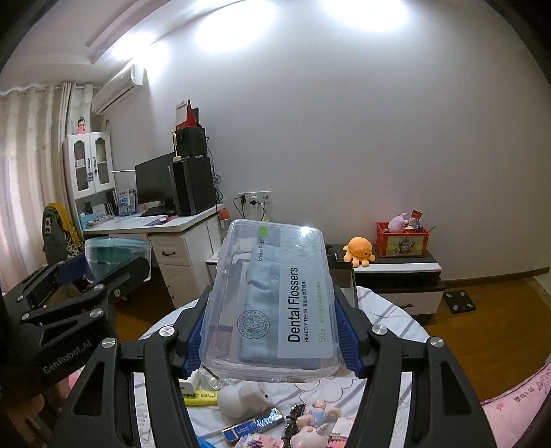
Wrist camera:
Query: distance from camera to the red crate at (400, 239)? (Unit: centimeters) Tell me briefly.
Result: Looks like 107.8 centimeters.
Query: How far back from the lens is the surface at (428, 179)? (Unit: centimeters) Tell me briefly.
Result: The depth is 108.5 centimeters.
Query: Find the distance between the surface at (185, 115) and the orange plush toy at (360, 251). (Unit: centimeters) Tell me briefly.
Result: Just about 136.8 centimeters.
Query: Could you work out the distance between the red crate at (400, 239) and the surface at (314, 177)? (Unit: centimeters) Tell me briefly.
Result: Estimated: 66.8 centimeters.
